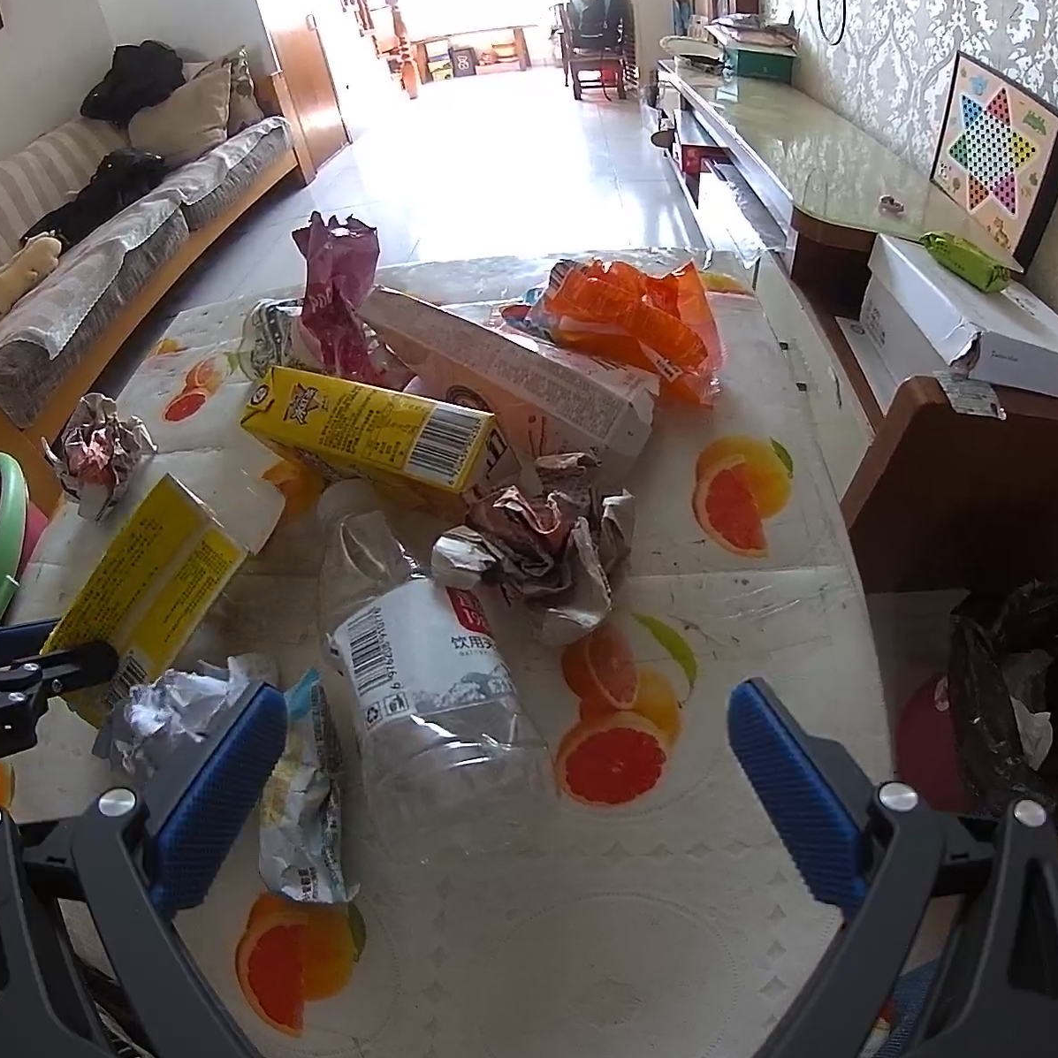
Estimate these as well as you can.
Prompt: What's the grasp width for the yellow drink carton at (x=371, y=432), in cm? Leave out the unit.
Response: 3.9

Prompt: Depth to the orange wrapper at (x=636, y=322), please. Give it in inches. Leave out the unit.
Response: 10.3

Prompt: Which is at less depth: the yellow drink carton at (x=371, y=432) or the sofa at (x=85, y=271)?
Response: yellow drink carton

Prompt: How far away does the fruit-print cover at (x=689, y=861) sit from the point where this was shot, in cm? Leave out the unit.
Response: 16.3

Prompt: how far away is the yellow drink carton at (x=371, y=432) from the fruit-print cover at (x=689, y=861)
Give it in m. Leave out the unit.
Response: 0.210

